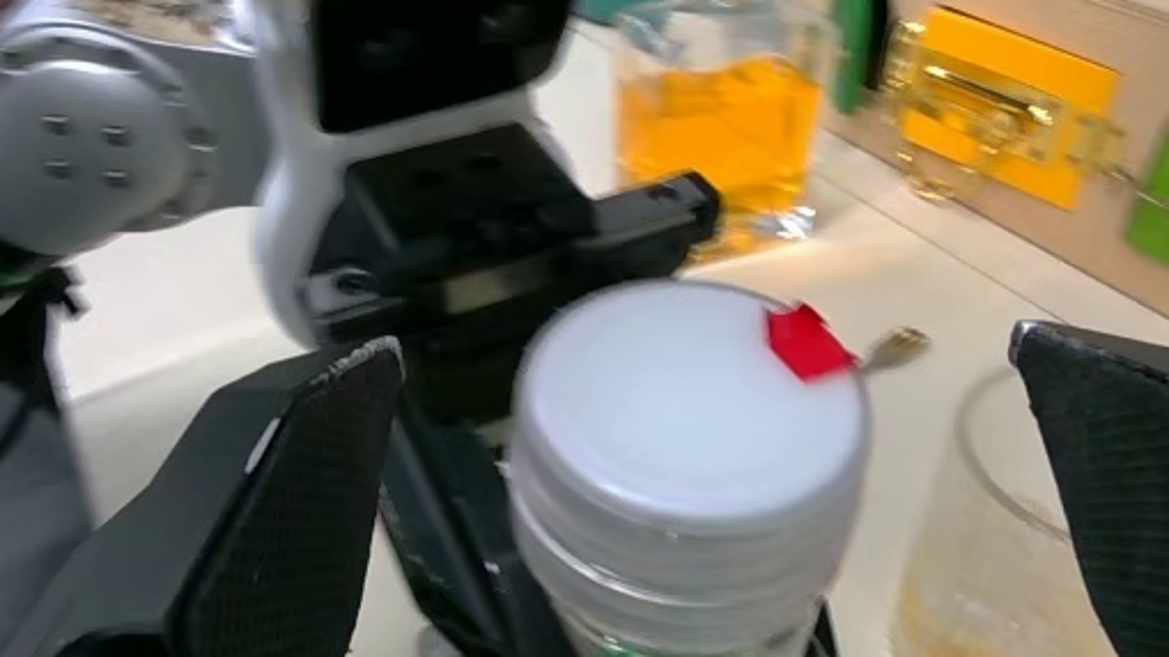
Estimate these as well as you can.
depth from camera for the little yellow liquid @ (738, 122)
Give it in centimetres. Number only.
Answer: 41.0
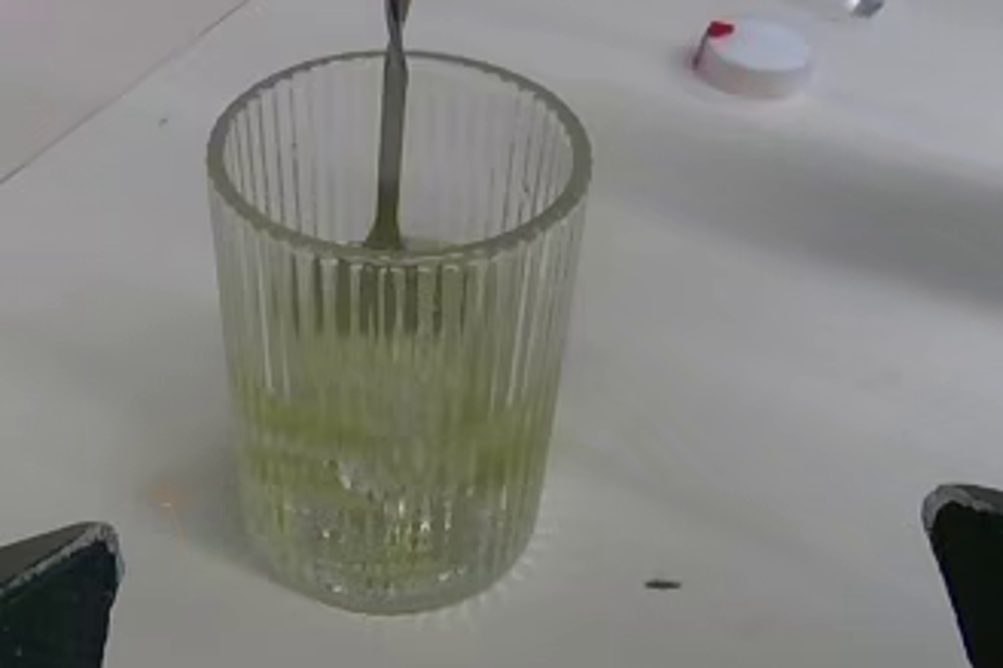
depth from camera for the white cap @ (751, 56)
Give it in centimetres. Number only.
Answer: 40.3
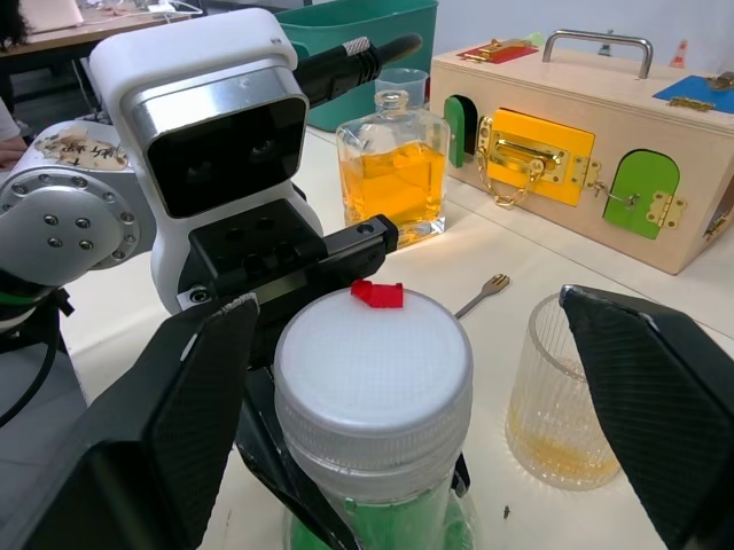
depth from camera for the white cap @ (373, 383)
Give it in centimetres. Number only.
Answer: 9.0
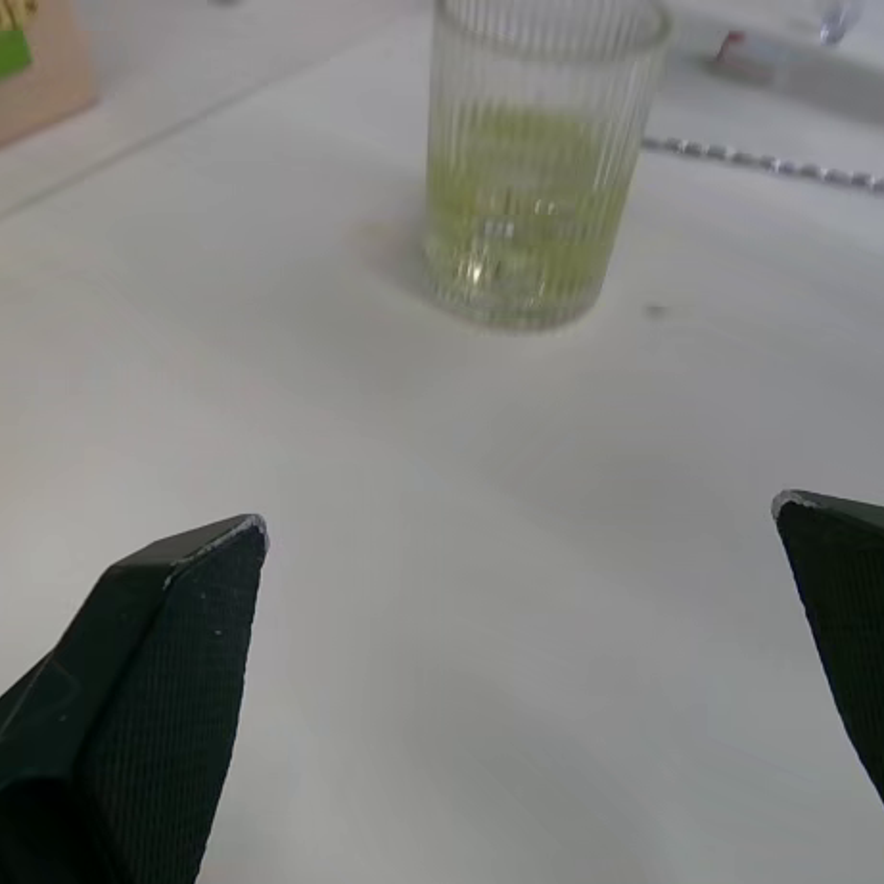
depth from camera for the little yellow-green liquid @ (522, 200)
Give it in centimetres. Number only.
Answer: 24.0
